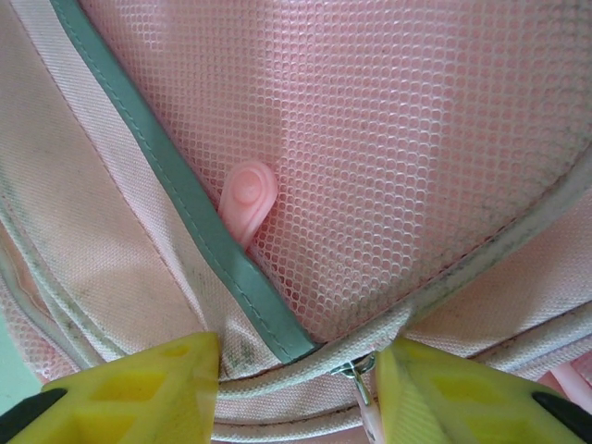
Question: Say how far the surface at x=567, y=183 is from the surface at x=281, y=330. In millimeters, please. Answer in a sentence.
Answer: Going straight from the surface at x=567, y=183 to the surface at x=281, y=330 covers 62 mm.

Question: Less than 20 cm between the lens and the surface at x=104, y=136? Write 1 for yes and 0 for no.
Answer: 1

